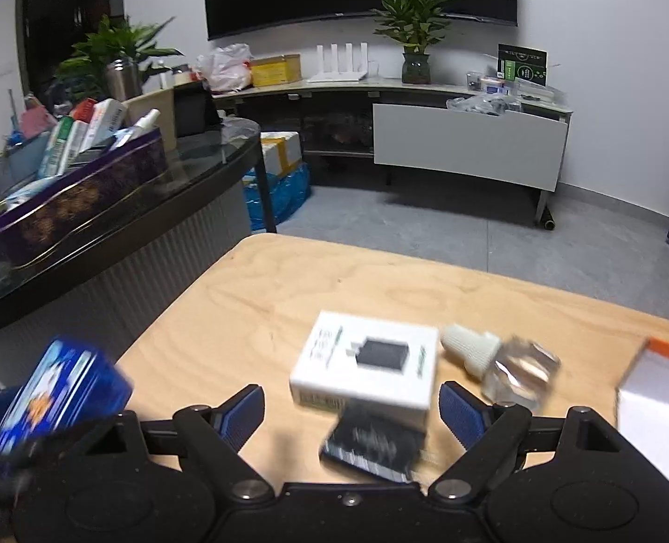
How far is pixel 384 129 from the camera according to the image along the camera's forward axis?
103.8 centimetres

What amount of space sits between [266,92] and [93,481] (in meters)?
1.386

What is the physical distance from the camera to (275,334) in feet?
0.805

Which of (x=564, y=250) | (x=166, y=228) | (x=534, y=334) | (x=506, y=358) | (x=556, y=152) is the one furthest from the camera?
(x=564, y=250)

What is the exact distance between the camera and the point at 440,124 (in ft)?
3.155

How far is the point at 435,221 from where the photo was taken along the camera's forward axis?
1.157 metres

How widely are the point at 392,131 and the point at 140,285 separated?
89.4 centimetres

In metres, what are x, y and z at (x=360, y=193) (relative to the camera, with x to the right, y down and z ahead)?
(0.102, -0.315, 1.367)

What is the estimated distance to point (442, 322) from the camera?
24.2cm

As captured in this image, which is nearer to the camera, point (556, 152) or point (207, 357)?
point (207, 357)

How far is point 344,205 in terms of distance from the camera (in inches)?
50.79

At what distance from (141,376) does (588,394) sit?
31.3cm

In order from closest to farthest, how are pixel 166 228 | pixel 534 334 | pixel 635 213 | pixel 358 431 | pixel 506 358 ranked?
pixel 358 431 < pixel 506 358 < pixel 534 334 < pixel 166 228 < pixel 635 213

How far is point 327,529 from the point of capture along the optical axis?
0.043m

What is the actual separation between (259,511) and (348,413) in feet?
0.403

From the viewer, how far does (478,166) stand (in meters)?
0.996

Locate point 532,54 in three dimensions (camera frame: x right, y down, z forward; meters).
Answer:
(0.729, -0.859, 0.979)

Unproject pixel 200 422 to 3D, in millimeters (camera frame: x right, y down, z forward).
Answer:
(-36, 39, 81)

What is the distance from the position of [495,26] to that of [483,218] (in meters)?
0.838

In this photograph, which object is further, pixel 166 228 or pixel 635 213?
pixel 635 213

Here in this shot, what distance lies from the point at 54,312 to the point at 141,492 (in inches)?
15.52

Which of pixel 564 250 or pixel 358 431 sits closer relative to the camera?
pixel 358 431

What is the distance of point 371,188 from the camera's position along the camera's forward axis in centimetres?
140.0
